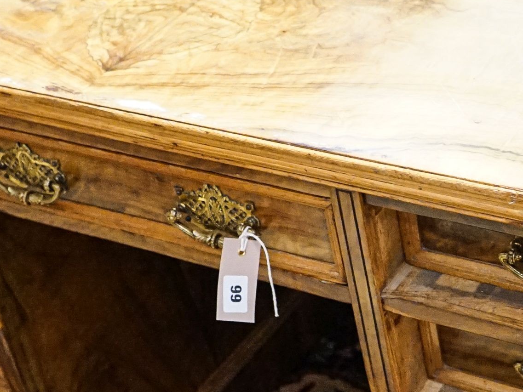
the auction lot tag span across	0.03m
point-to-point distance the auction lot tag at 237,281–the small drawer at 136,197	0.14m
object length the auction lot tag	0.07m
